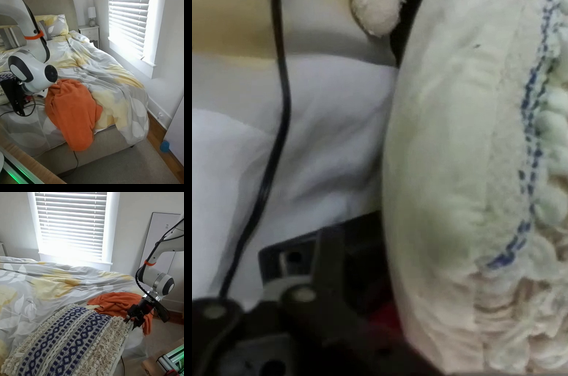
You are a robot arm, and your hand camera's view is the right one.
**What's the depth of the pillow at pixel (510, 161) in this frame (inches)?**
About 6 inches.

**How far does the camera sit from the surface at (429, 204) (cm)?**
Around 15 centimeters.

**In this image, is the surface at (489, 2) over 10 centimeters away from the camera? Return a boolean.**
True

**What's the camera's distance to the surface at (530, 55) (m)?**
It's 0.19 meters away.

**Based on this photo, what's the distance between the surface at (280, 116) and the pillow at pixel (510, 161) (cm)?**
14 centimeters or so.

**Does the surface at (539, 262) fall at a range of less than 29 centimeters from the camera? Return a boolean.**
True

